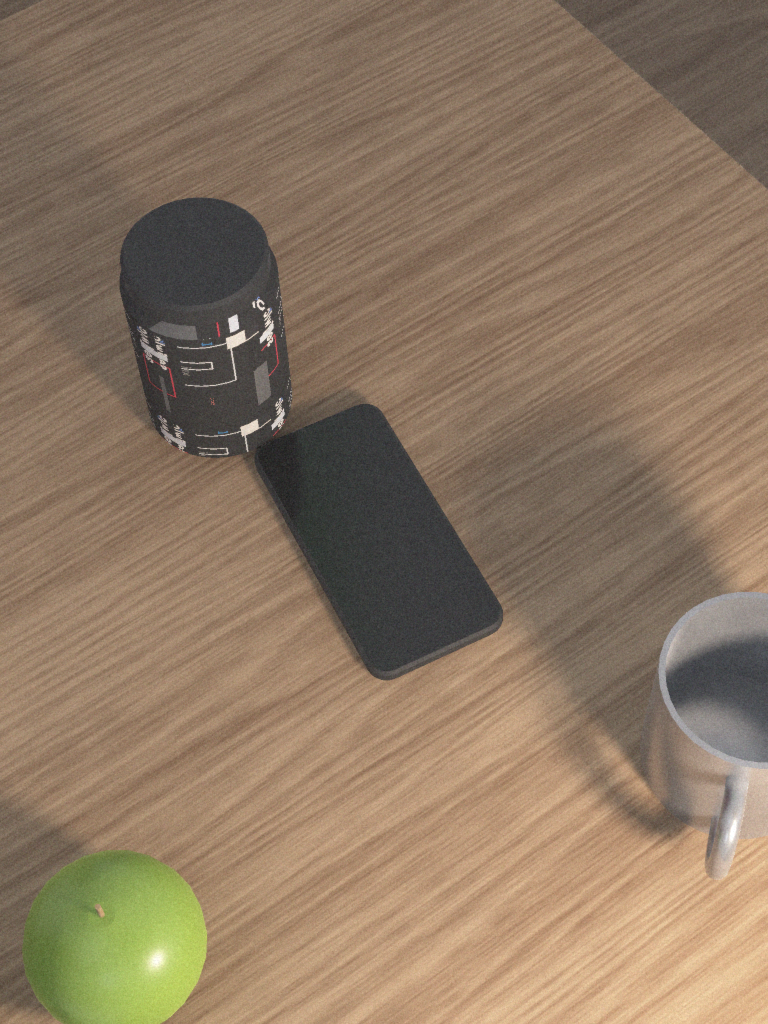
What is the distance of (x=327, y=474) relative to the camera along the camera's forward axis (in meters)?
0.919

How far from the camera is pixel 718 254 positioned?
1004 millimetres

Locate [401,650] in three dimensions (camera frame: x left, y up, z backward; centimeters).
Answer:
(-0.9, -6.9, -86.1)

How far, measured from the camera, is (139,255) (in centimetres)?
84.5

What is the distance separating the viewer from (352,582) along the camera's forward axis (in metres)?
0.883

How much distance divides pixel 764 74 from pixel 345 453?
127.2 centimetres

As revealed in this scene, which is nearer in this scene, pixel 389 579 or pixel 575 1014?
pixel 575 1014

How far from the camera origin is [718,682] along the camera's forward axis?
853mm

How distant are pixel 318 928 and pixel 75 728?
160 millimetres

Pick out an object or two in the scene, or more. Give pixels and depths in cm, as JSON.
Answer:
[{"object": "phone", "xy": [378, 541], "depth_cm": 89.6}]

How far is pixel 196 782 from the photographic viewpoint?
2.740 feet

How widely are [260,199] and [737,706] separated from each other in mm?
421

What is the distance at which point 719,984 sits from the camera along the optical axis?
0.777 m

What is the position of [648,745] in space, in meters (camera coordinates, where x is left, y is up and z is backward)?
(-0.125, -0.110, -0.811)

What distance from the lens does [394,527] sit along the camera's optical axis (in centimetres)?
90.0

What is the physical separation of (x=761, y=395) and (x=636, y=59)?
1.178 meters

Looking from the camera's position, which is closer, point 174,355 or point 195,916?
point 195,916

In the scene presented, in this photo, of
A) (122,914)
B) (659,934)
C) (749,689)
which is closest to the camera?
(122,914)
